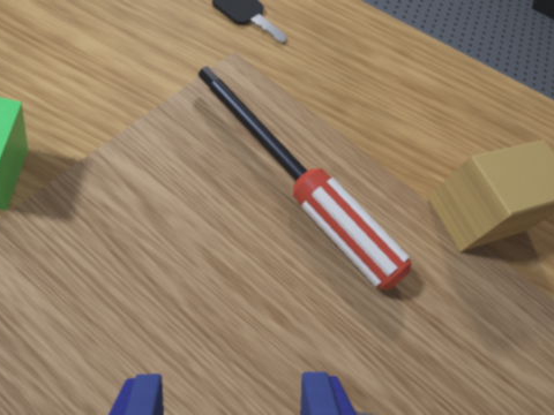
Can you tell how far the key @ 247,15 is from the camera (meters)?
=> 0.308 meters
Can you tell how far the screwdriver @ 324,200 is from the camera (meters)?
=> 0.236 meters
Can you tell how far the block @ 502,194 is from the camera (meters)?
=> 0.242 meters
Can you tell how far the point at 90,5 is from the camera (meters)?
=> 0.278 meters
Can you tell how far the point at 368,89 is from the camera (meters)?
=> 0.311 meters
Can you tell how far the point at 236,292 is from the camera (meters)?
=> 0.221 meters
